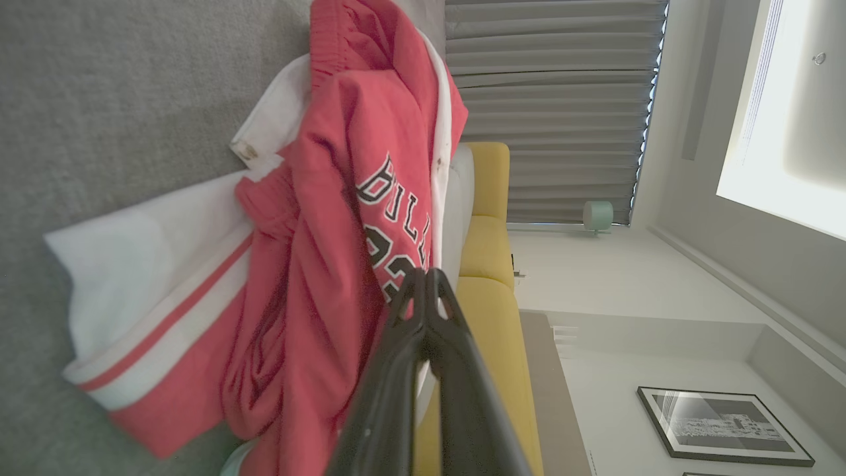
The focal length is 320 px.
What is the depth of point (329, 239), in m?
0.108
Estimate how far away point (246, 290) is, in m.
0.123
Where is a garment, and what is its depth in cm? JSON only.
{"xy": [251, 359], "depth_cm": 11.6}
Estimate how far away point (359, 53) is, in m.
0.154
